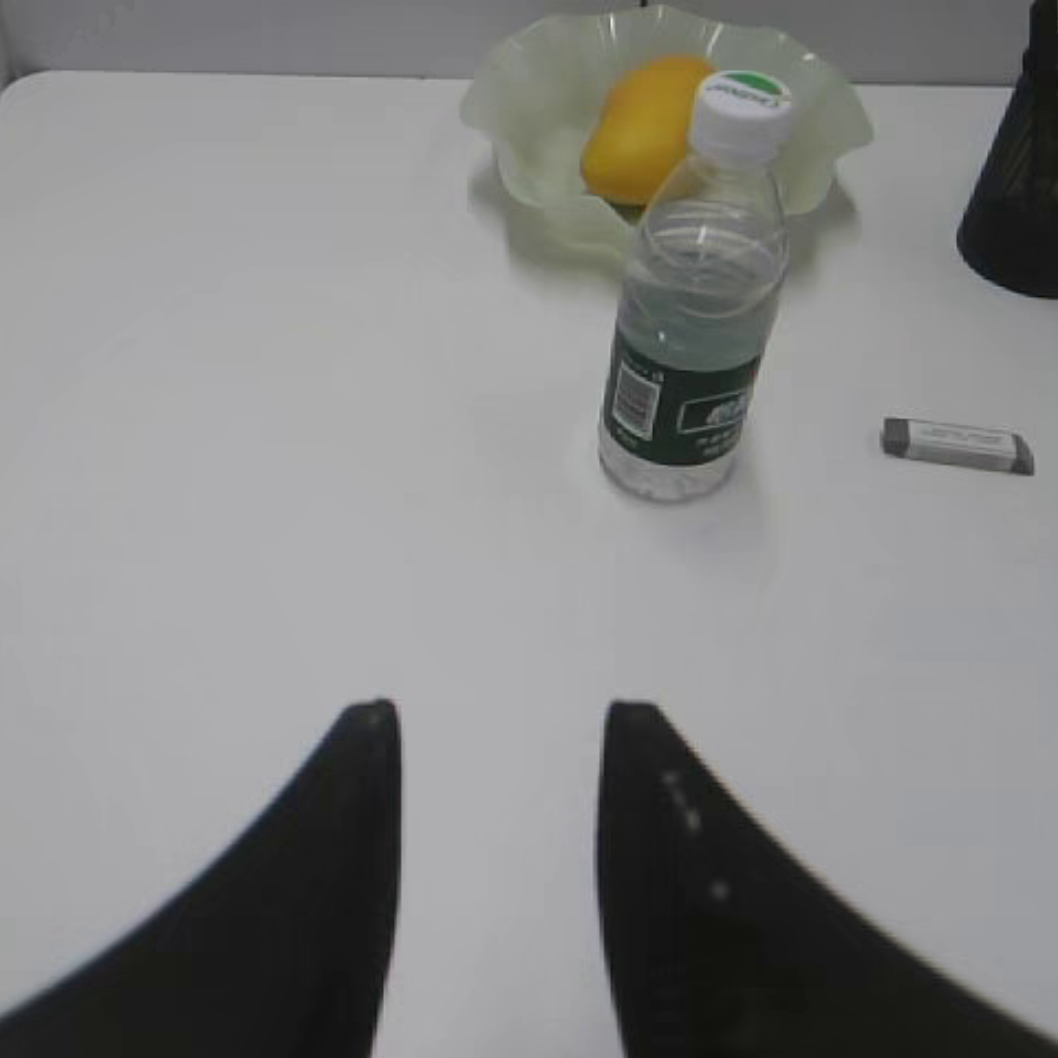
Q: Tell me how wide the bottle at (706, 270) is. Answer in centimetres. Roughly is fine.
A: 5 centimetres.
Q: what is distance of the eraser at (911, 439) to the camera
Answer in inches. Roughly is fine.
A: 19 inches.
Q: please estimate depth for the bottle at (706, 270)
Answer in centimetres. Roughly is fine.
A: 38 centimetres.
